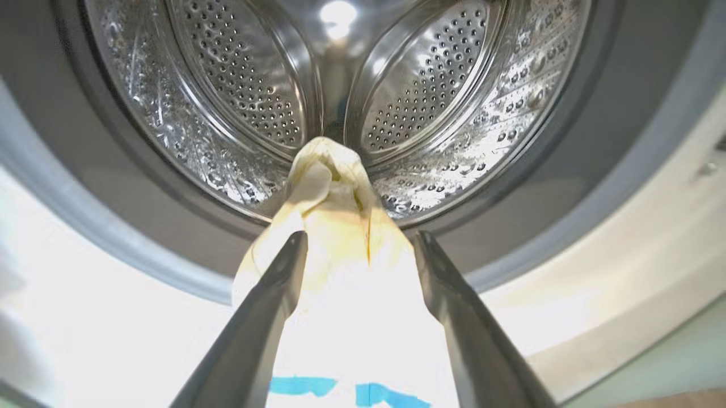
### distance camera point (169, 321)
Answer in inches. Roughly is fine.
8

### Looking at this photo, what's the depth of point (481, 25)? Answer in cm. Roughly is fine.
38

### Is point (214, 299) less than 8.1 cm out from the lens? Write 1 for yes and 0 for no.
0

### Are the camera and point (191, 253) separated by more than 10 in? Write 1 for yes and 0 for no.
0

